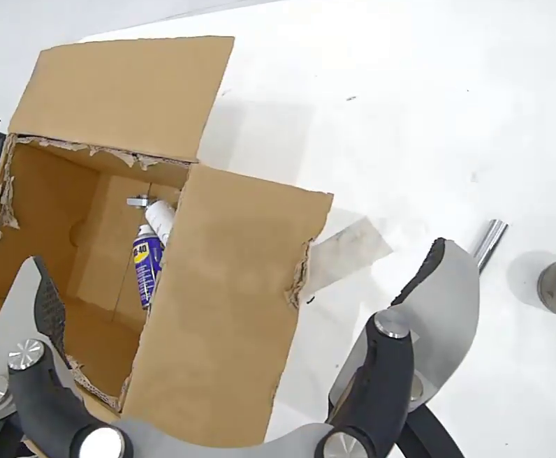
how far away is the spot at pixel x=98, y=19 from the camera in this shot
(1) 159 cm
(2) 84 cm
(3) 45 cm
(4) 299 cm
1
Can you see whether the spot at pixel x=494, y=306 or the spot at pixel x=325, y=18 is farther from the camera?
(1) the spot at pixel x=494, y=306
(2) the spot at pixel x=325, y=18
2
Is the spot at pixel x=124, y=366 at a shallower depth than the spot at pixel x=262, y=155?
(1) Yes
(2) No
1
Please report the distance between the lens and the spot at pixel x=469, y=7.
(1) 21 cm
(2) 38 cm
2
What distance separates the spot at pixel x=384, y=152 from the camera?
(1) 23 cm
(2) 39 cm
2
